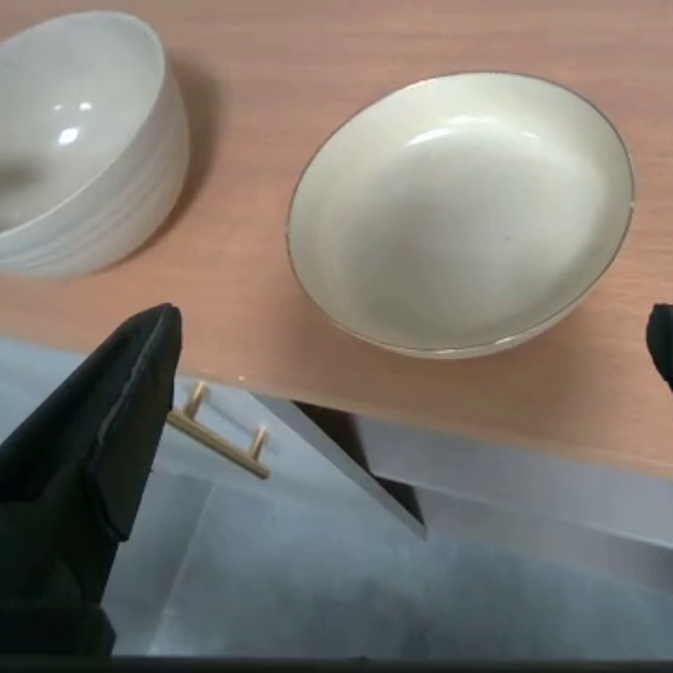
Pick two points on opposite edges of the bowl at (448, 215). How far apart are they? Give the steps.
Real size ≈ 15.2 cm
Edge pixels: (290, 215), (630, 215)
Size in pixels = 630 - 290 = 340 px
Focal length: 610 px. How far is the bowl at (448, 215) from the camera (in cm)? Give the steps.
Distance from the camera = focal length · real size / size in pixels = 610 · 15.2 / 340 = 27.3 cm
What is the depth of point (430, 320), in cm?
27.2
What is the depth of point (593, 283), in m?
0.24
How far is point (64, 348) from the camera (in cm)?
31.8
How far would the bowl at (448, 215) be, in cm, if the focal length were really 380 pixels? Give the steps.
Distance from the camera = focal length · real size / size in pixels = 380 · 15.2 / 340 = 17.0 cm
